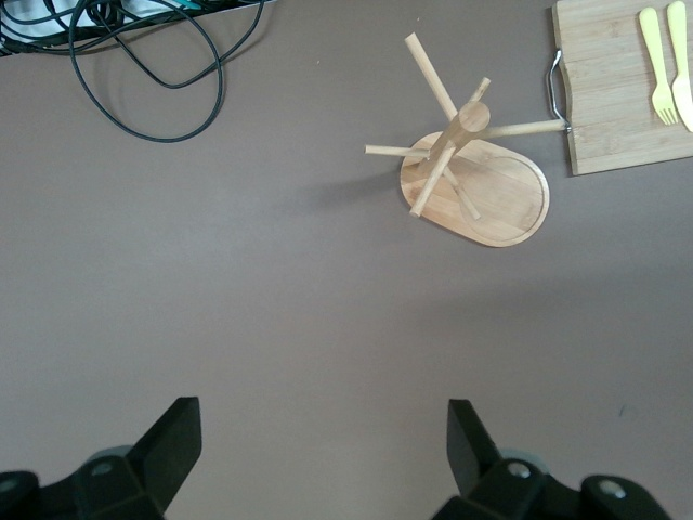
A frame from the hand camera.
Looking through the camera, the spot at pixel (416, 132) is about 23.9 in away.
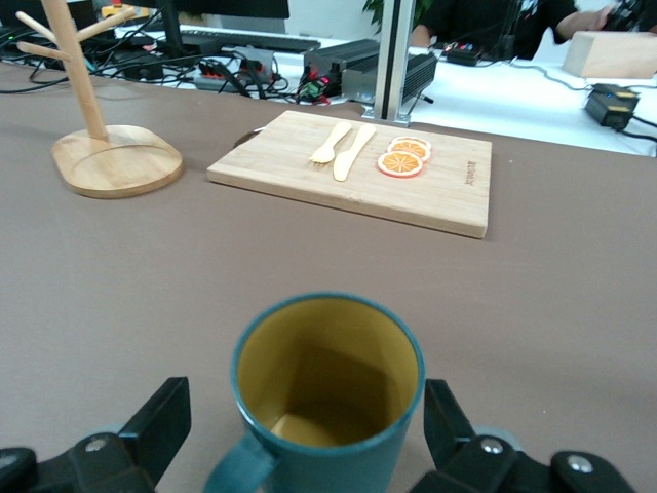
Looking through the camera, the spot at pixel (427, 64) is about 33.1 in away.
